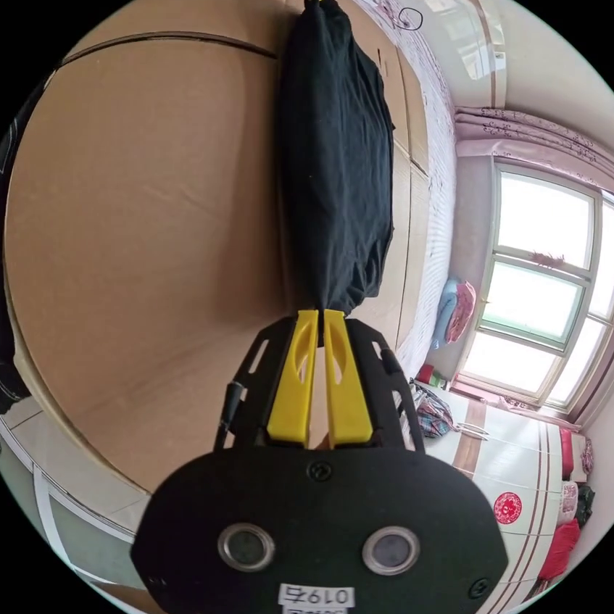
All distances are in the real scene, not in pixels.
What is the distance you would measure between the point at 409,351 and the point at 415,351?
254mm

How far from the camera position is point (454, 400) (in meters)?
2.458

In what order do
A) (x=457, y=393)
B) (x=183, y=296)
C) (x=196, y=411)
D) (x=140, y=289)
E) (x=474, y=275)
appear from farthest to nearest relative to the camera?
(x=457, y=393) > (x=474, y=275) > (x=196, y=411) > (x=183, y=296) > (x=140, y=289)

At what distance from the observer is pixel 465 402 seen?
2387 mm

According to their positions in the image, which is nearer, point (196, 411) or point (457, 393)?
point (196, 411)

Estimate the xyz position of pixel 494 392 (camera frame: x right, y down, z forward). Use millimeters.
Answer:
(3239, 1478, 2393)

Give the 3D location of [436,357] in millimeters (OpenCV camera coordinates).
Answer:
(2144, 838, 2898)

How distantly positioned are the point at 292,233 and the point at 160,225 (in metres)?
0.155

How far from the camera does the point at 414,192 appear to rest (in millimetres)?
665

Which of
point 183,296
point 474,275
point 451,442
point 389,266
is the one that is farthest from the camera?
point 474,275

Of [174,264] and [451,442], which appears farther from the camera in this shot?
[451,442]

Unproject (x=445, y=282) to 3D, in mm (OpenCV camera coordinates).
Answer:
(1696, -319, 2135)

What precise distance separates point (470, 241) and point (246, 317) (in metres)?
3.025

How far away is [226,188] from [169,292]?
4.62 inches

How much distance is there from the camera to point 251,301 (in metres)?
0.246

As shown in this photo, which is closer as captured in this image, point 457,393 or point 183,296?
point 183,296

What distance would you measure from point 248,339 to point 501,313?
11.912 feet

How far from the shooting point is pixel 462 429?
193.9cm

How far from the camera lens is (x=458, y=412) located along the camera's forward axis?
7.348 feet

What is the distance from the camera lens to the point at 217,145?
6.24 inches

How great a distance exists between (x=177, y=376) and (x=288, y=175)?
0.265 metres

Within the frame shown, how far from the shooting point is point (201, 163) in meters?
0.155

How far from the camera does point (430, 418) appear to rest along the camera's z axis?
6.851 feet
